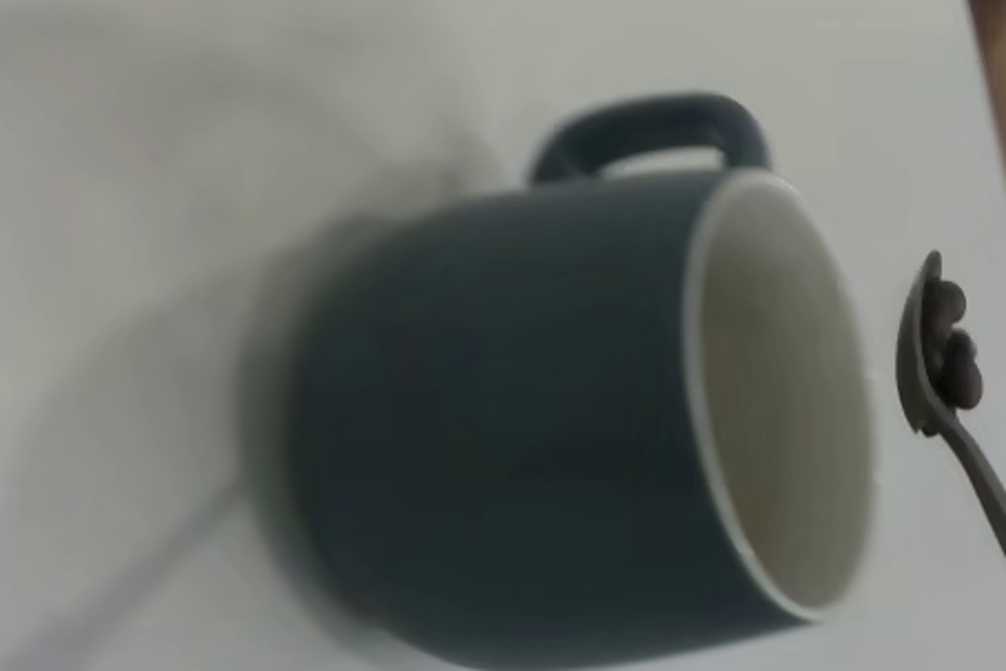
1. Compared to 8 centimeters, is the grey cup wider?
Yes
